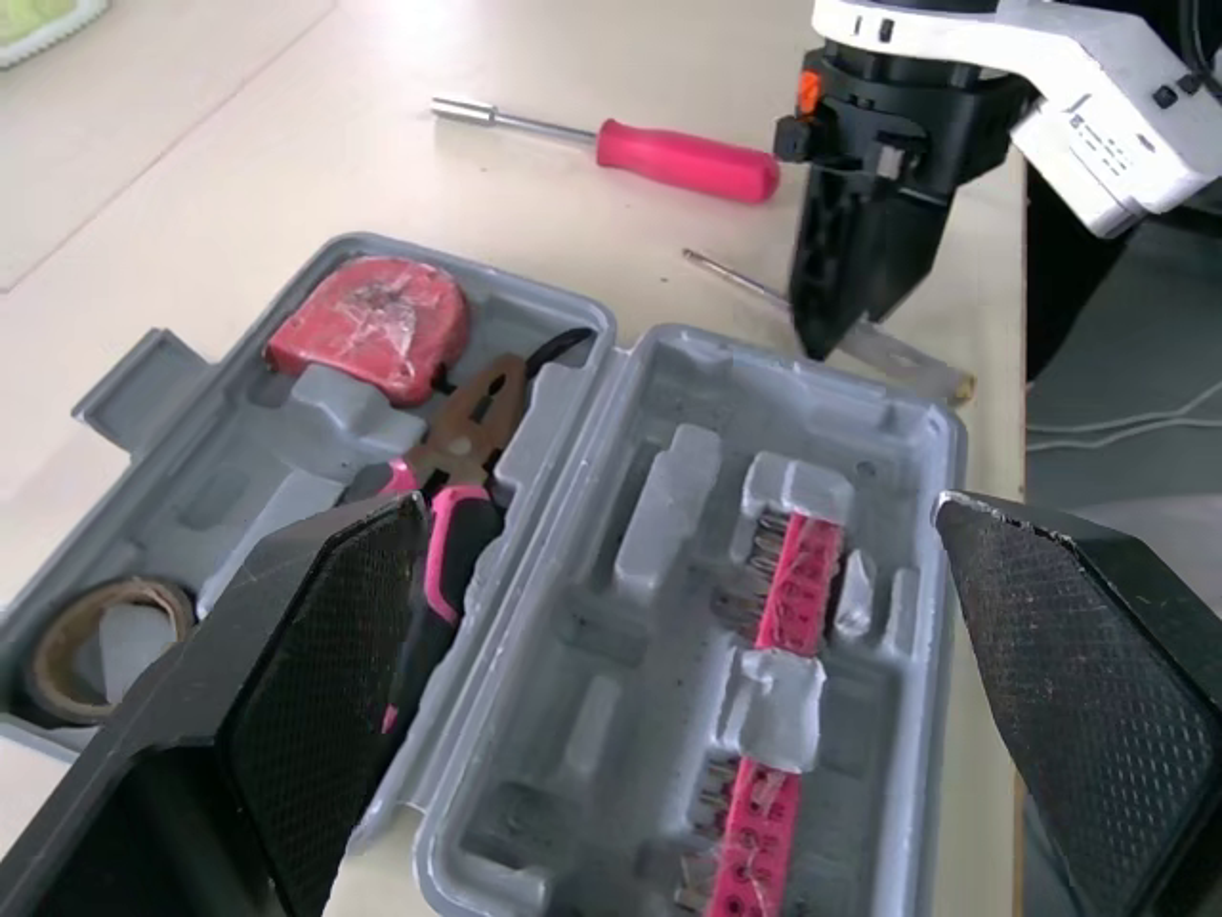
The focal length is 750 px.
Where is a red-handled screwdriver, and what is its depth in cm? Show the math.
Pixel: (676, 157)
Opposite edges: (433, 105), (777, 183)
Span in the image = √((777 - 433)² + (183 - 105)²) = 353 px
True span ≈ 18.1 cm
Depth = focal length × true span / span in the image = 750 × 18.1 / 353 = 38.5 cm
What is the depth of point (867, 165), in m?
0.235
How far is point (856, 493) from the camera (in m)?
0.259
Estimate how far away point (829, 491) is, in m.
0.243
